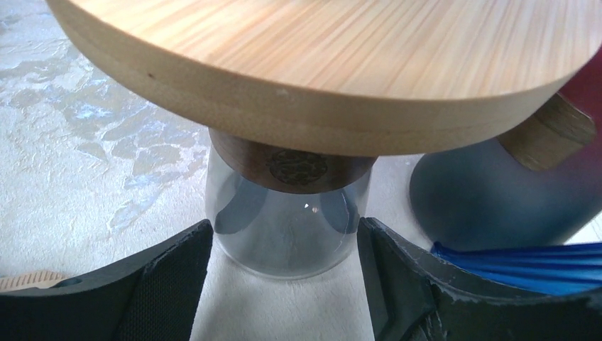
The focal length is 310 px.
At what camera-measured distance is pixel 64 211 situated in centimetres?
16.4

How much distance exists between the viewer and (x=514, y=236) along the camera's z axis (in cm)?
14.9

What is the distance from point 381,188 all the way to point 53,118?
221 millimetres

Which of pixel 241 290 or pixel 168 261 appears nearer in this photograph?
pixel 168 261

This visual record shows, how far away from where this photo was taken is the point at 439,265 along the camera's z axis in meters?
0.09

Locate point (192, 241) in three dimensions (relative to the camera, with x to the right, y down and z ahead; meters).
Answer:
(-0.044, 0.027, 0.118)

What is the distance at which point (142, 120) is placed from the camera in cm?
20.7

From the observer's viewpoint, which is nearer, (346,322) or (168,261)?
(168,261)

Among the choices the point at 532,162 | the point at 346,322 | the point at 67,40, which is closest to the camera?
the point at 532,162

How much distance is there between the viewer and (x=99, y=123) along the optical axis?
0.20m

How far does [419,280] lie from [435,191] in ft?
0.35

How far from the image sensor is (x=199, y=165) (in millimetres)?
193

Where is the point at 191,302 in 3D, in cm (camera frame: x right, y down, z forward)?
(-4.4, 5.0, 11.6)

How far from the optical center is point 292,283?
15.9cm

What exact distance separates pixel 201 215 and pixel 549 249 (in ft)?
0.58

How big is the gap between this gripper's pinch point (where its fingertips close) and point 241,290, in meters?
0.04

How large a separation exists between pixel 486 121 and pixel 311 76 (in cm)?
3.6

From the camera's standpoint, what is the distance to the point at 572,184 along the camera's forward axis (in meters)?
0.12

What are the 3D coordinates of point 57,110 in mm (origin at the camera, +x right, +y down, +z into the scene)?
(-167, -42, 203)

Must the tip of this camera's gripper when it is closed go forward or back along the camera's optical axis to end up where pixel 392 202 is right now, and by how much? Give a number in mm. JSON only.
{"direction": "forward", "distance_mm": 48}

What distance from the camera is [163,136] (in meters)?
0.20

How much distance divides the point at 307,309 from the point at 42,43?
0.924 ft

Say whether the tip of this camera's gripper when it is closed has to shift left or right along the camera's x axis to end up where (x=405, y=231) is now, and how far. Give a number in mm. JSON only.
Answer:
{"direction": "right", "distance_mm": 68}

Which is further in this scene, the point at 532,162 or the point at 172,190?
the point at 172,190

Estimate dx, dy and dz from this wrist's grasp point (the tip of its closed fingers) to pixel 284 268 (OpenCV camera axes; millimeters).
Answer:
(-3, 24, 5)

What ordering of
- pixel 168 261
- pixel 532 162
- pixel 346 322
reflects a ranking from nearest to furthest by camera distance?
pixel 168 261, pixel 532 162, pixel 346 322

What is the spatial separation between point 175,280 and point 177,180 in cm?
9.6
